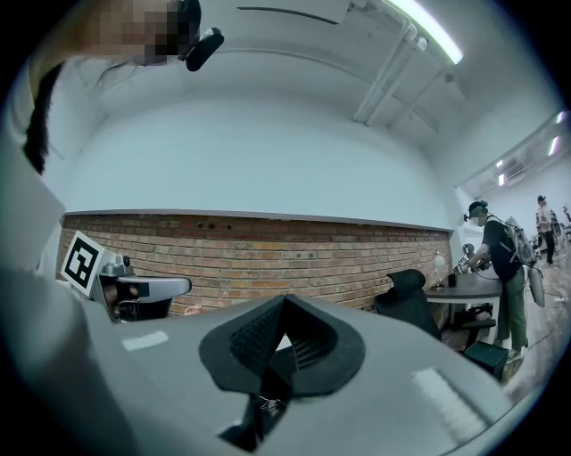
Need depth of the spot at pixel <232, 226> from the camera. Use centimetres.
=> Along the camera's viewing axis, the spot at pixel <232, 226> is 83.6 cm out.
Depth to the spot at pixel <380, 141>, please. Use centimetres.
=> The z-distance from the camera to the spot at pixel <380, 141> is 130.1 cm.
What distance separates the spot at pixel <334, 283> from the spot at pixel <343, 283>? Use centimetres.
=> From the spot at pixel <334, 283> to the spot at pixel <343, 283> it is 7.3 cm.
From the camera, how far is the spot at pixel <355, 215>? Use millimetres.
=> The z-distance from the camera to the spot at pixel <355, 215> is 870 mm.
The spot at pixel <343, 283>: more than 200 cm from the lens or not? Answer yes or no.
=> no
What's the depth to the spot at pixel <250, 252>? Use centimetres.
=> The spot at pixel <250, 252> is at a depth of 81.3 cm.
